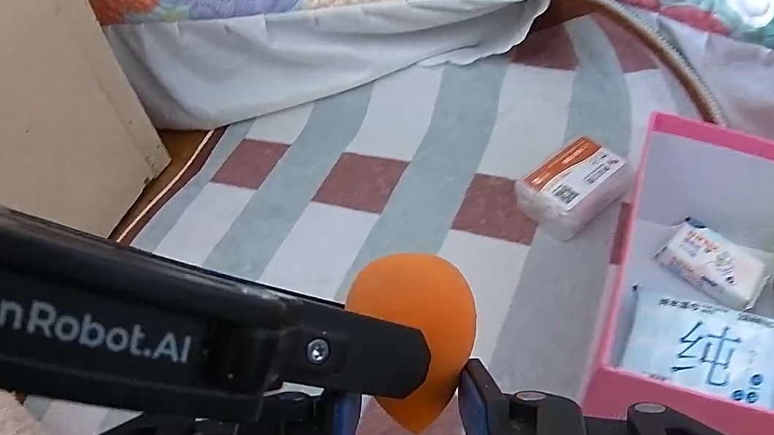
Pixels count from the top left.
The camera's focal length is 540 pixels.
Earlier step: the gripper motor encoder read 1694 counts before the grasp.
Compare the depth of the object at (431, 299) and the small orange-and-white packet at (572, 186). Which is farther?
the small orange-and-white packet
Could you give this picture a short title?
Robot gripper holding an orange object
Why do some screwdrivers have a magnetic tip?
A magnetic tip holds steel screws in place so they are easier to position and less likely to drop.
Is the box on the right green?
No, it's pink.
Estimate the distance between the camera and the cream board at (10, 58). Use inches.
about 14.3 inches
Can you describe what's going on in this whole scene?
A black robot gripper is holding a rounded orange object above a patterned floor covering with grey, white and dark red areas. On the right is a pink-edged box with packets inside, and another orange-and-white packet lies outside it. Pale fabric with a colourful floral pattern above it hangs along the back.
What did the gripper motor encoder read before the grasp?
1694 counts
